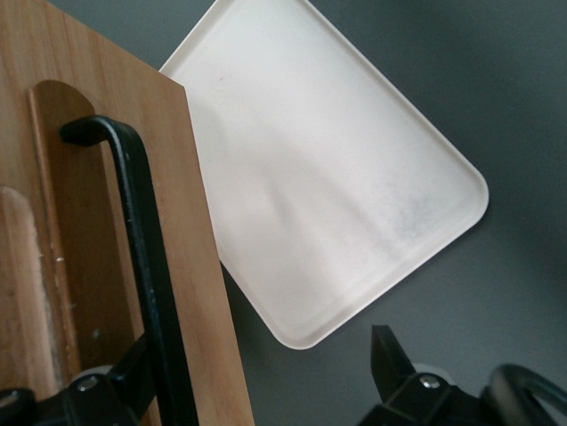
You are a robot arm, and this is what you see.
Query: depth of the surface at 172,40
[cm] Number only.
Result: 45
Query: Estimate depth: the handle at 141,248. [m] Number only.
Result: 0.12
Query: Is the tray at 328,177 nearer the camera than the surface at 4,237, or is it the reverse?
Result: surface at 4,237
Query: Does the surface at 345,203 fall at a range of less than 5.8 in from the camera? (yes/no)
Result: No.
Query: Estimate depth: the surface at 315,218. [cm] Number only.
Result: 38
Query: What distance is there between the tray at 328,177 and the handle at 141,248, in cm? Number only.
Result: 27
